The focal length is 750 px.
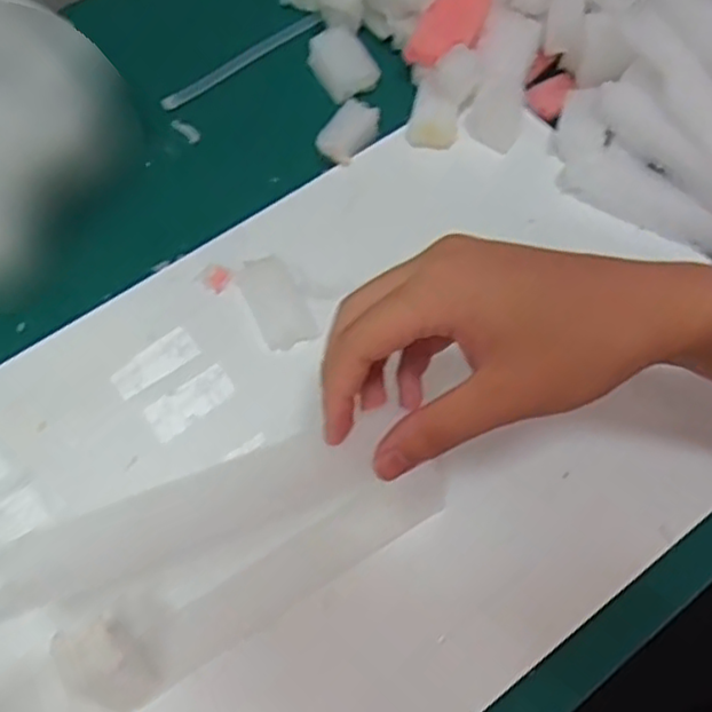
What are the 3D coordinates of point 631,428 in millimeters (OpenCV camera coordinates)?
(142, 37, 385)

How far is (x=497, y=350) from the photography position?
27.2 cm

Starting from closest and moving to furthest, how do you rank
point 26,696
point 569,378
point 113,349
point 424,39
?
point 569,378
point 26,696
point 113,349
point 424,39

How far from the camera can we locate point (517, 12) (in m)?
0.509

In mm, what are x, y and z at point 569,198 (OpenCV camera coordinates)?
(132, -97, 463)

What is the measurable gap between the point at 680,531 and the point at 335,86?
0.359 m

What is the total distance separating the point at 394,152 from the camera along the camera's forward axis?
0.490m

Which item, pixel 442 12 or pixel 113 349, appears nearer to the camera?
pixel 113 349

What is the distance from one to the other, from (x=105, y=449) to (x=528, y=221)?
11.11 inches

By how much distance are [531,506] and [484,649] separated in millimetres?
72

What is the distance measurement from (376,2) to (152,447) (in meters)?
0.345

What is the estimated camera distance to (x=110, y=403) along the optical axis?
1.372 feet

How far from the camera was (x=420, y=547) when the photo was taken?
364 millimetres

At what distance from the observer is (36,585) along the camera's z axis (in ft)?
0.906

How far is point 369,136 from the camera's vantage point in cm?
48.9

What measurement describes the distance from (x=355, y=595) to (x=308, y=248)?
0.210m

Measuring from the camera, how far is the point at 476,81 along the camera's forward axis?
0.481 meters

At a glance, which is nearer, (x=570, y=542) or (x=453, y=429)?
(x=453, y=429)

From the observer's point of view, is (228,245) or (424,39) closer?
(228,245)

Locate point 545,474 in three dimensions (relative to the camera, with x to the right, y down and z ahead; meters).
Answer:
(0.096, 0.060, 0.378)

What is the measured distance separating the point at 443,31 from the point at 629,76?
0.127 meters

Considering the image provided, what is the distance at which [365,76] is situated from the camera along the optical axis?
0.514 meters

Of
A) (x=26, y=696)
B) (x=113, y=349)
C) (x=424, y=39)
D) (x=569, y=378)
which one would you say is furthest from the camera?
(x=424, y=39)
